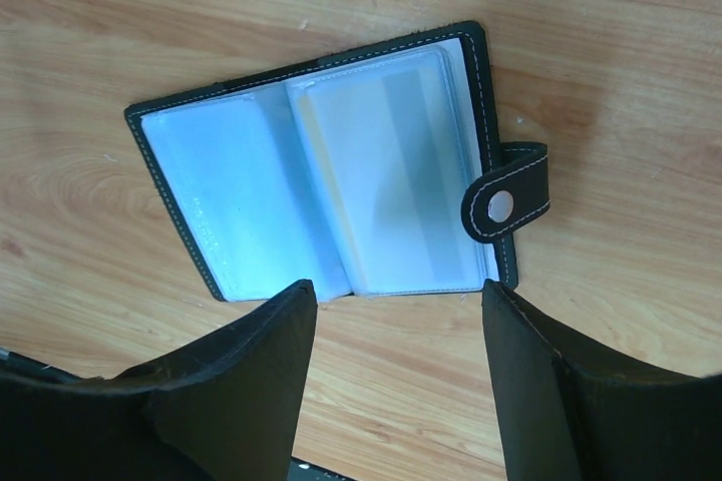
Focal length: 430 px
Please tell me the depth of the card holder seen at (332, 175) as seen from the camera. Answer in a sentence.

The z-distance from the camera to the card holder seen at (332, 175) is 17.0 cm.

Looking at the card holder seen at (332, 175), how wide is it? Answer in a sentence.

The card holder seen at (332, 175) has a width of 9.9 cm.

